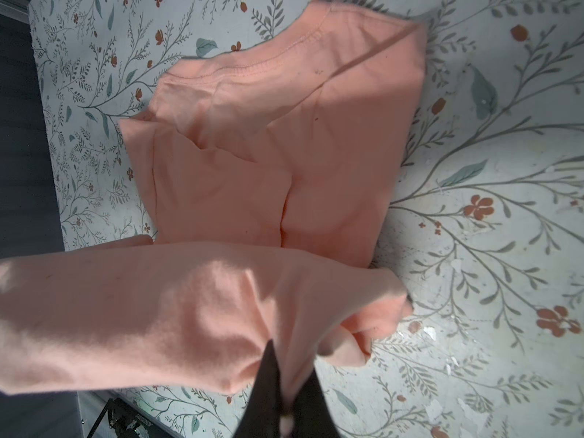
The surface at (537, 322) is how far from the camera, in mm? Approx. 156mm.
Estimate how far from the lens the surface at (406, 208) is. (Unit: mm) Approx. 183mm.
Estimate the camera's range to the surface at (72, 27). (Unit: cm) Approx. 38.3cm.
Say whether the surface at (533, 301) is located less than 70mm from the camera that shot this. No.
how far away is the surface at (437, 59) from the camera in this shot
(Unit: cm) Approx. 16.2cm.
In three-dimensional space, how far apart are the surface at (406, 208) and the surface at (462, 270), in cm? Approx. 5.3cm.
